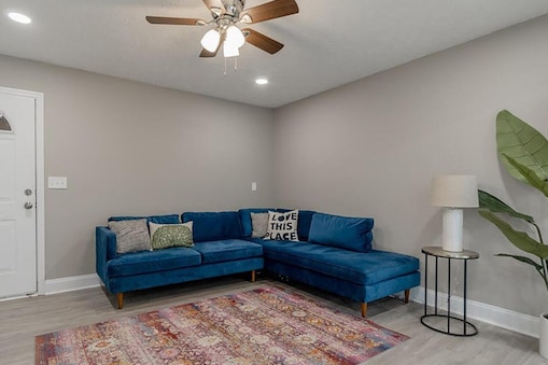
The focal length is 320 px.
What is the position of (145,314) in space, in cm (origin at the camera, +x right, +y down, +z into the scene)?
(-120, 124, 298)

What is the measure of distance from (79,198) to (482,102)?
431 cm

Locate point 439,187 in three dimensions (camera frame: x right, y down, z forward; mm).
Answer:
(1433, 47, 2890)

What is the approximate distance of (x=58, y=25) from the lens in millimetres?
2634

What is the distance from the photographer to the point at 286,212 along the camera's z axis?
15.2 ft

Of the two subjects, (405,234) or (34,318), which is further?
(405,234)

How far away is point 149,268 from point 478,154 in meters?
3.34

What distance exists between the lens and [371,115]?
4.00 metres

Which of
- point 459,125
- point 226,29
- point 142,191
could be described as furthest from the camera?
point 142,191

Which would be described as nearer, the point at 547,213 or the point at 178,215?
the point at 547,213

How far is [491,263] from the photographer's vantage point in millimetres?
2982

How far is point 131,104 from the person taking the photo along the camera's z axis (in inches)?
159

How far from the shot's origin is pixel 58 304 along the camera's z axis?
3.18 meters

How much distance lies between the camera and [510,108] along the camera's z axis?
2.88 m

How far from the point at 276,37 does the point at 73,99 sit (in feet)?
8.11

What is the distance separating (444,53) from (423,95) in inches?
16.7

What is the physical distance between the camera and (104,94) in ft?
12.6

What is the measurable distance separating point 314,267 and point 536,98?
95.2 inches

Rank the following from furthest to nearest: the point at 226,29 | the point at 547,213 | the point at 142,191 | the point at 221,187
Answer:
the point at 221,187, the point at 142,191, the point at 547,213, the point at 226,29

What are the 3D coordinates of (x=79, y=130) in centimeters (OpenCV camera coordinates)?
(-228, -60, 368)

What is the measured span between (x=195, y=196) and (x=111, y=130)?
4.63 feet

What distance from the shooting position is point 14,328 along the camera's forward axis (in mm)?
2616

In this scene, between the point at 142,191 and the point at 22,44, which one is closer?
the point at 22,44
